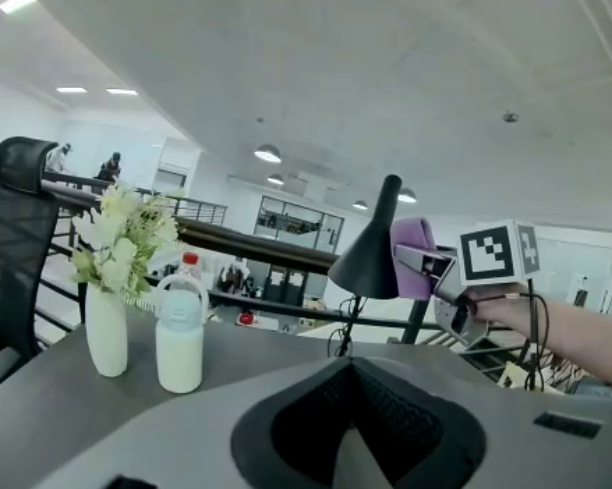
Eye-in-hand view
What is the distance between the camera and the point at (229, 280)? 647.1 centimetres.
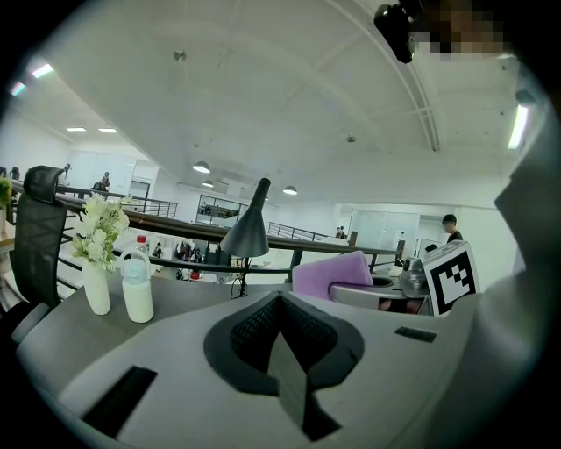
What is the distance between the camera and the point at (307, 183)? 508.1 centimetres.
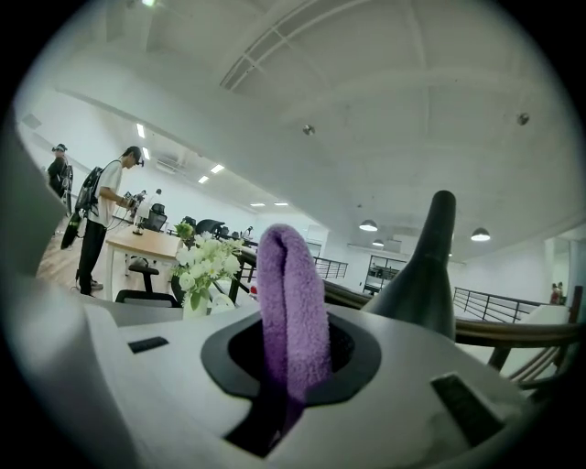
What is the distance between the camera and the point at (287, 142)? 253.7 centimetres.
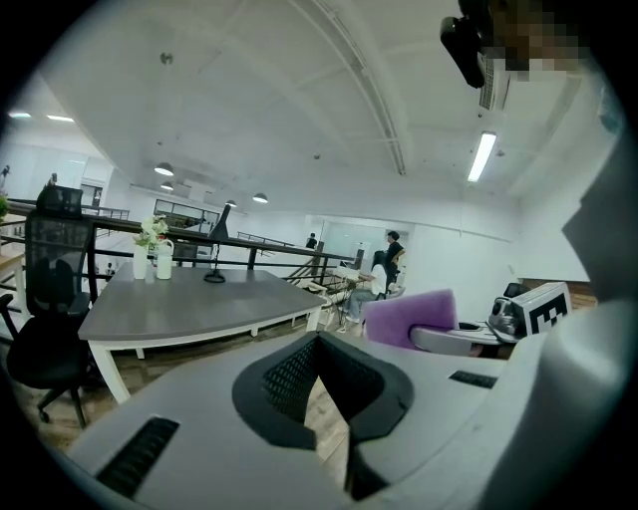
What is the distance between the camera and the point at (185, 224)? 527.7 centimetres.
